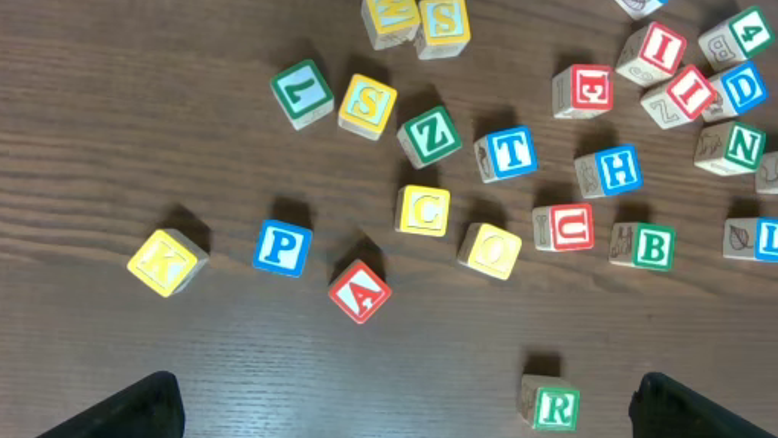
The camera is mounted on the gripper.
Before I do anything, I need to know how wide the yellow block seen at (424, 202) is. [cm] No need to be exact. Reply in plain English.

3 centimetres, roughly.

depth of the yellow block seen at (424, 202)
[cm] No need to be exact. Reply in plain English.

Its depth is about 32 centimetres.

